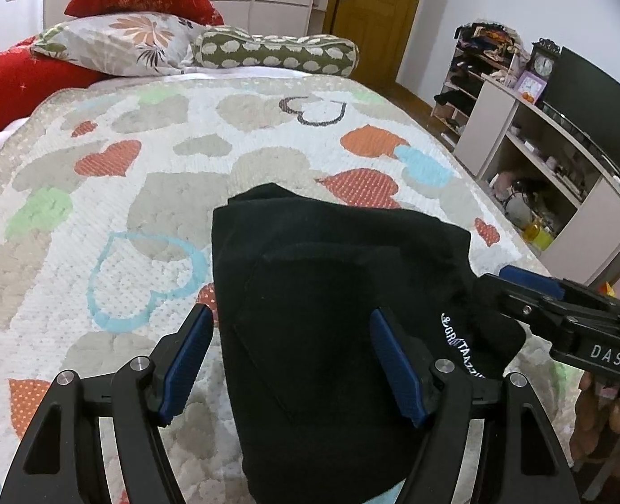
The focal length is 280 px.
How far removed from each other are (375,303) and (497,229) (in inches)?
9.78

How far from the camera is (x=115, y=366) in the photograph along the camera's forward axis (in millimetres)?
125

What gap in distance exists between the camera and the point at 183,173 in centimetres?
25.0

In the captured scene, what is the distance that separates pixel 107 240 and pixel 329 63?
629mm

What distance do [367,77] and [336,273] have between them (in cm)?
297.3

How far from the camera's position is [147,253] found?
18.2 cm

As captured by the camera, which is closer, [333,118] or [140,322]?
[140,322]

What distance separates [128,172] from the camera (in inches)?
9.33

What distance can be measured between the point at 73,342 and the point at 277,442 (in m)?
0.142

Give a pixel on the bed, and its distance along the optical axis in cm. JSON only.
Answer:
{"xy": [115, 201], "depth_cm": 20.9}

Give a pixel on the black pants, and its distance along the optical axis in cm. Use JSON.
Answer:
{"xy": [321, 309], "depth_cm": 15.1}

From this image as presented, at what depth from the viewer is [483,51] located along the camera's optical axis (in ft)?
4.015

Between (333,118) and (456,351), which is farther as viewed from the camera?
(333,118)

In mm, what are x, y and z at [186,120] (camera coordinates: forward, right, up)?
(324, -169, 182)

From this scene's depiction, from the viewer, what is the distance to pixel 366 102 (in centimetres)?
47.2

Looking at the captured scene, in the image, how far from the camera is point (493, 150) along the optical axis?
1.234 m

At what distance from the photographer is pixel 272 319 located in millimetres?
143

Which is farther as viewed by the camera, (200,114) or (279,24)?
(279,24)

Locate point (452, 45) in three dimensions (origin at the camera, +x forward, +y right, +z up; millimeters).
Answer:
(1727, 1343, 1839)
